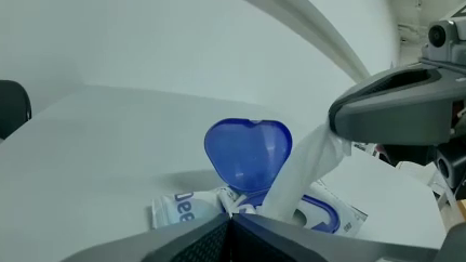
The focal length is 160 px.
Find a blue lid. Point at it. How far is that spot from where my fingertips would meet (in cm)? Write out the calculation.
Where the fingertips would meet: at (241, 209), depth ≈ 11.0 cm
Blue lid: at (248, 153), depth ≈ 15.6 cm
Forward = object depth − fingertip depth = 15.6 − 11.0 = 4.6 cm
Right of the fingertips ≈ 1.0 cm
Down from the fingertips ≈ -3.5 cm
Distance = √(forward² + right² + down²) = √(4.6² + 1.0² + (-3.5)²) = 5.9 cm
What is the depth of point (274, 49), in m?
0.94
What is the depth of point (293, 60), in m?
1.06
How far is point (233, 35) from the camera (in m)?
0.78
